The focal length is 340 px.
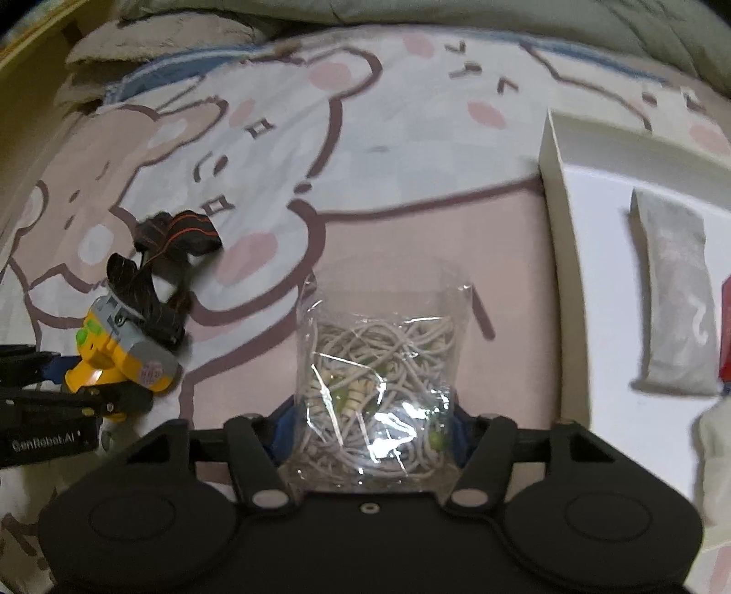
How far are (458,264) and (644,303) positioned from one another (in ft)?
0.42

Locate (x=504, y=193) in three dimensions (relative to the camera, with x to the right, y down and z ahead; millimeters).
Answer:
(93, -87, 217)

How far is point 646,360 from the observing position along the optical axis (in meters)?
0.15

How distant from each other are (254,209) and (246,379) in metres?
0.14

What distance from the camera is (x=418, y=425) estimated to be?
0.399 feet

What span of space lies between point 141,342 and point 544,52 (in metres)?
0.47

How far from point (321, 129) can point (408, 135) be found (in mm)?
79

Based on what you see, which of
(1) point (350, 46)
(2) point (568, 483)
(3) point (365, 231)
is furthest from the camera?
(1) point (350, 46)

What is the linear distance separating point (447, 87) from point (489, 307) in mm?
229

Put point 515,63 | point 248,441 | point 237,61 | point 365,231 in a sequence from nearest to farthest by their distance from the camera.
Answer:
point 248,441, point 365,231, point 515,63, point 237,61

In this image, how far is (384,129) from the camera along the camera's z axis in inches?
10.11

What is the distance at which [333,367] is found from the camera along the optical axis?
0.14 metres

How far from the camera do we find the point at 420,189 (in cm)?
22.6

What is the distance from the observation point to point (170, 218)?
0.20 meters

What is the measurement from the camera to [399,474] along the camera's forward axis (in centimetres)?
11.5

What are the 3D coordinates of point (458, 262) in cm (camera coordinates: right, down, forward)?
(5.1, -3.3, 19.7)

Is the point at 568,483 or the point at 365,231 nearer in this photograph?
the point at 568,483

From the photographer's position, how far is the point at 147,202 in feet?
0.91

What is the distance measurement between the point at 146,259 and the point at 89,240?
188 millimetres

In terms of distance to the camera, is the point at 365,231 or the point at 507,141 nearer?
the point at 365,231

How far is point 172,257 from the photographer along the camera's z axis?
0.20m

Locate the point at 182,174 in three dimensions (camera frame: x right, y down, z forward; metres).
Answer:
(-0.192, -0.144, 0.284)

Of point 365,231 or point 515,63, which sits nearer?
point 365,231
